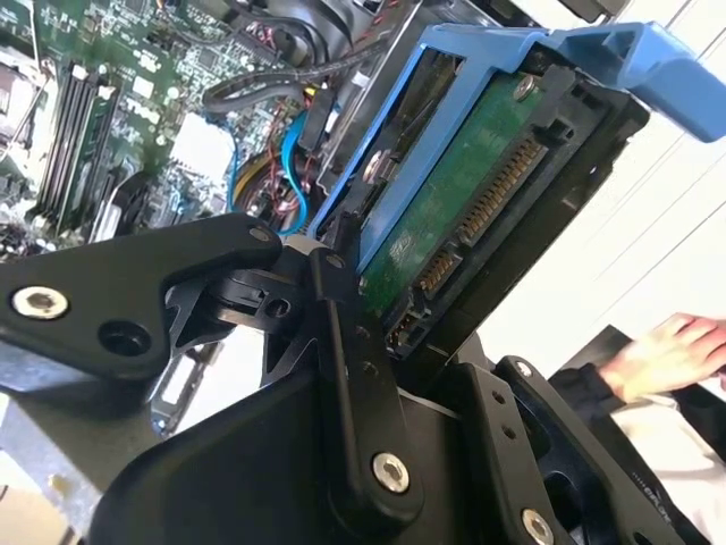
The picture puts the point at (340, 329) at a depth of nine centimetres.
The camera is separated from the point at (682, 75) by seven centimetres.
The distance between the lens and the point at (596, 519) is nine centimetres.
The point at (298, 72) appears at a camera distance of twenty-three centimetres.
